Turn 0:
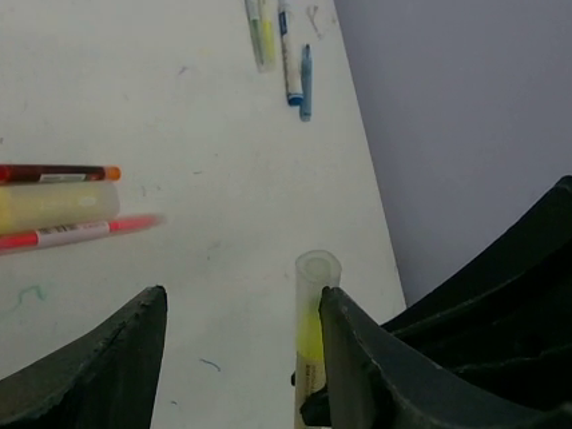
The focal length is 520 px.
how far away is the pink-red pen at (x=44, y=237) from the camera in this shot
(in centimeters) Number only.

27.3

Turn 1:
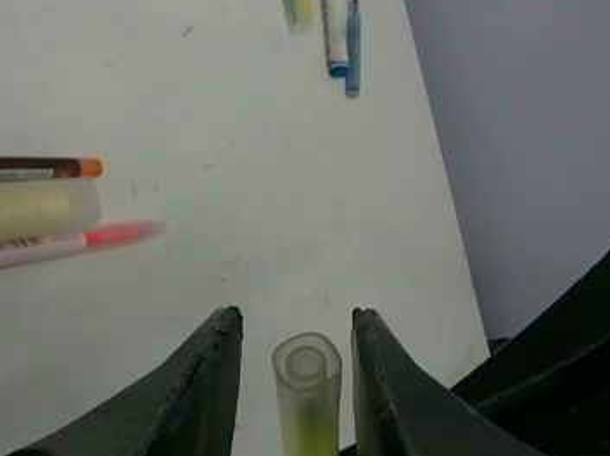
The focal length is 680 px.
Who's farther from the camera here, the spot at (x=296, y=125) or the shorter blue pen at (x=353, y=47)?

shorter blue pen at (x=353, y=47)

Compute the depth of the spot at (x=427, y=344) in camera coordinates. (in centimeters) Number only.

61.5

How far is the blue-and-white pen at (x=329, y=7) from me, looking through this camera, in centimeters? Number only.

55.5

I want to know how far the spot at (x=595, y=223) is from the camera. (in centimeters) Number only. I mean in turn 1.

71.3

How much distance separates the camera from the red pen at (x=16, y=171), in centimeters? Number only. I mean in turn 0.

26.6

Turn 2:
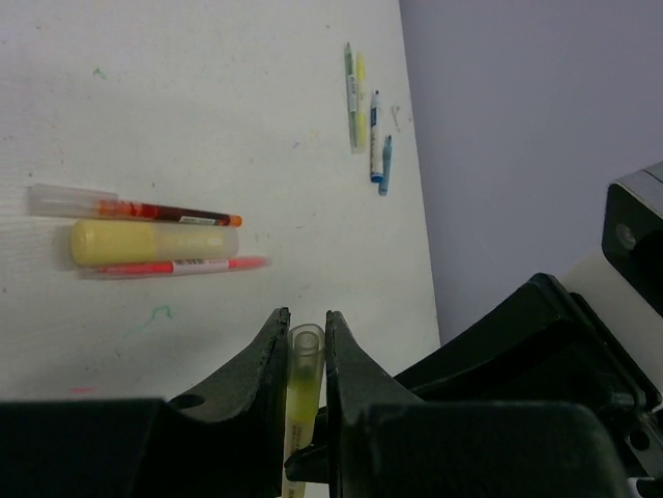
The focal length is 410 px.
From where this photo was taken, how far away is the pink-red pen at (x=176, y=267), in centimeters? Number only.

25.9

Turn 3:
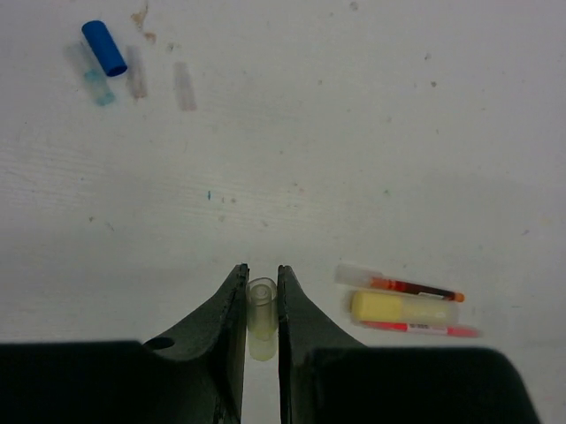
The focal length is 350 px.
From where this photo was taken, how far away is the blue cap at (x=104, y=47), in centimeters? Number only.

21.7

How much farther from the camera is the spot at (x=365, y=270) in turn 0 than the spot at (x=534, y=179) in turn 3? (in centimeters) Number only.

26.7

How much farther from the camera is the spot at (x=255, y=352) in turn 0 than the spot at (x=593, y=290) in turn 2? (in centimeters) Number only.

27.3

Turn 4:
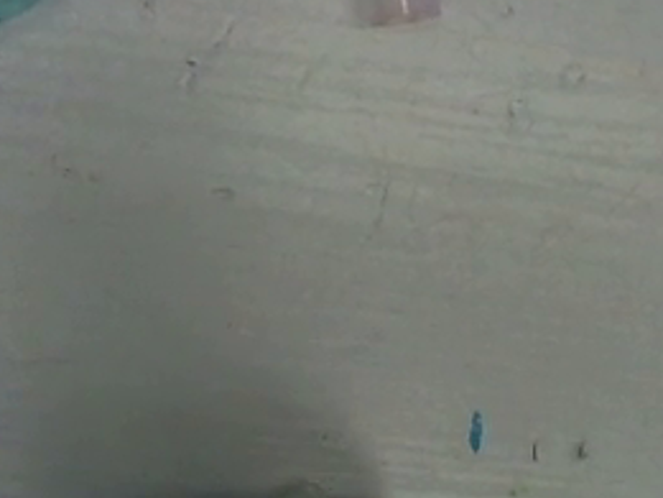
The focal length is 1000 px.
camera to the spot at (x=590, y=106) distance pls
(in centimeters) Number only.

15.5

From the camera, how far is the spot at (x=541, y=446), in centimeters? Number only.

15.7

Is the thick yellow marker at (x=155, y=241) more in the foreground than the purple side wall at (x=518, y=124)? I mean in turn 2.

yes

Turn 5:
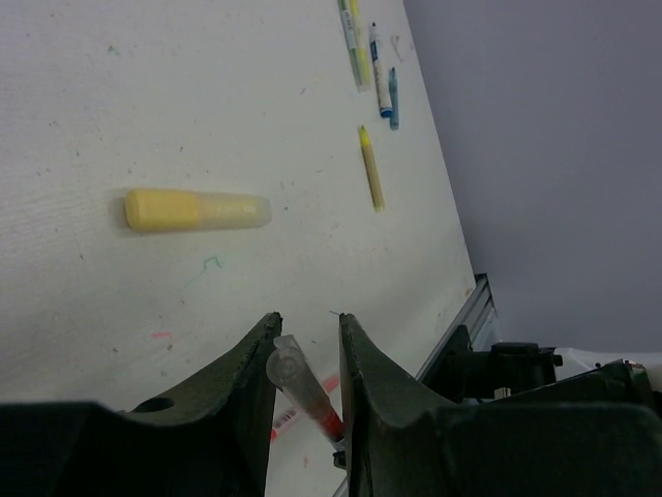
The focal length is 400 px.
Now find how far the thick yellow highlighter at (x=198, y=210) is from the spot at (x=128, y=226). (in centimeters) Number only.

4.2

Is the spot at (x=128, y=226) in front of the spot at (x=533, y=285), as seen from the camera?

yes

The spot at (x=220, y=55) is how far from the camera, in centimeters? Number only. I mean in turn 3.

25.8

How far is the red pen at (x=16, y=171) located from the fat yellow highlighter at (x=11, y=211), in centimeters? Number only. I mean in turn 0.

2.7

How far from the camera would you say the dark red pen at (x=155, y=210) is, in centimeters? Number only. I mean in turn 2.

25.1

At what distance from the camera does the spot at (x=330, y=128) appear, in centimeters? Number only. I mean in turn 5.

43.9

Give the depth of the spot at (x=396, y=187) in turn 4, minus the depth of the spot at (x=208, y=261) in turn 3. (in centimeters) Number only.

-9.9

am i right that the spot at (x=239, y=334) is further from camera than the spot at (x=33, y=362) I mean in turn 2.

yes

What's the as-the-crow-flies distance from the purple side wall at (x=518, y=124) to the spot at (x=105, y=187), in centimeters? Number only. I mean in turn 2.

66.2

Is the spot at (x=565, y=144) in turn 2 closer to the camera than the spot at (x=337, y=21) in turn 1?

no

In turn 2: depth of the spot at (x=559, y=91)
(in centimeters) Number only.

65.2

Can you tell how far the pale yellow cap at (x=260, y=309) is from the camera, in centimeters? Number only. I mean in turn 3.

13.0

